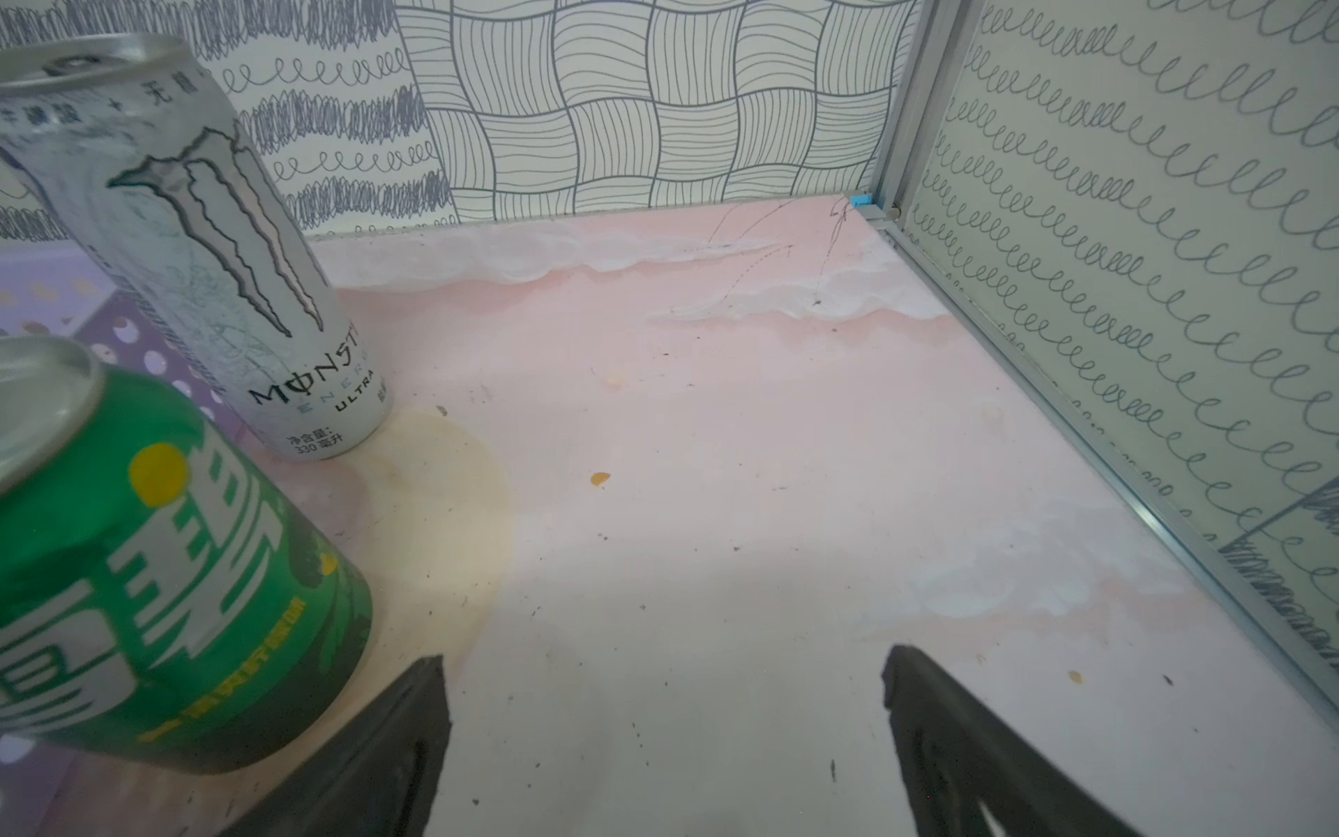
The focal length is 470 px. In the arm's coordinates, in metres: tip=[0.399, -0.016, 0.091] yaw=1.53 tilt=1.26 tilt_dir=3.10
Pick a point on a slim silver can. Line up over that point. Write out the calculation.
Slim silver can: at (123, 141)
Where the gripper would land: (663, 765)
Gap right in the picture ≈ -0.151 m
Gap up in the picture ≈ 0.106 m
Picture right, in the arm's axes = (cos(yaw), sin(yaw)) = (cos(1.53), sin(1.53)) = (0.041, 0.999)
Picture up, in the arm's axes = (-sin(yaw), cos(yaw)) = (-0.999, 0.041)
Move = gap right × picture right + gap up × picture up = -0.151 × (0.041, 0.999) + 0.106 × (-0.999, 0.041) = (-0.112, -0.147) m
Target = tip + move = (0.399, -0.016) + (-0.112, -0.147) = (0.287, -0.163) m
Distance to move = √((-0.112)² + (-0.147)²) = 0.185 m
Lined up before moving (within 0.02 m)? 0.185 ≥ 0.02, so no
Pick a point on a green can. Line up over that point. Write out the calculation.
Green can: at (188, 612)
Where the gripper would land: (663, 765)
Gap right in the picture ≈ -0.106 m
Gap up in the picture ≈ 0.011 m
Picture right, in the arm's axes = (cos(yaw), sin(yaw)) = (cos(1.53), sin(1.53)) = (0.041, 0.999)
Picture up, in the arm's axes = (-sin(yaw), cos(yaw)) = (-0.999, 0.041)
Move = gap right × picture right + gap up × picture up = -0.106 × (0.041, 0.999) + 0.011 × (-0.999, 0.041) = (-0.015, -0.105) m
Target = tip + move = (0.399, -0.016) + (-0.015, -0.105) = (0.384, -0.121) m
Distance to move = √((-0.015)² + (-0.105)²) = 0.106 m
Lined up before moving (within 0.02 m)? 0.106 ≥ 0.02, so no
